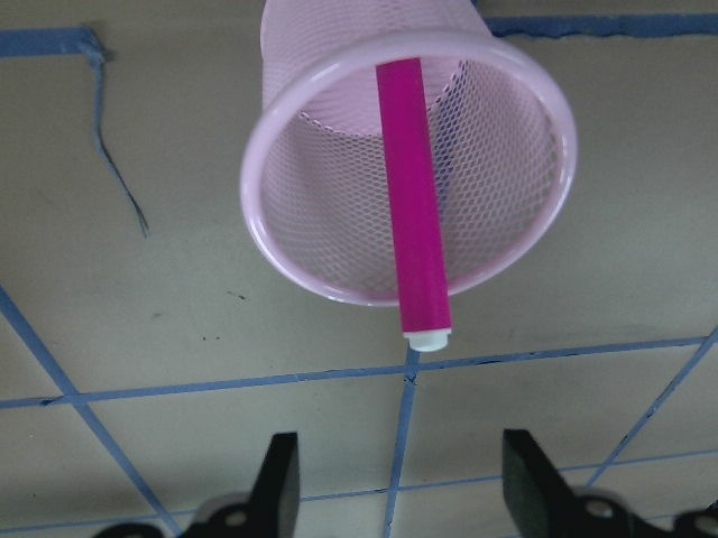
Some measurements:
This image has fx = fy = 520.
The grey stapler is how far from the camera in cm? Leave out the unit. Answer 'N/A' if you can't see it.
N/A

Looking at this photo, is the spot at 574,277 farther from the camera than the spot at 86,163? Write 1 for yes and 0 for no.
1

i need the depth for the spot at 681,175
In cm, please. Leave out the unit.
27.7

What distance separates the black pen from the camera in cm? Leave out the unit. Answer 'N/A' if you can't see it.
N/A

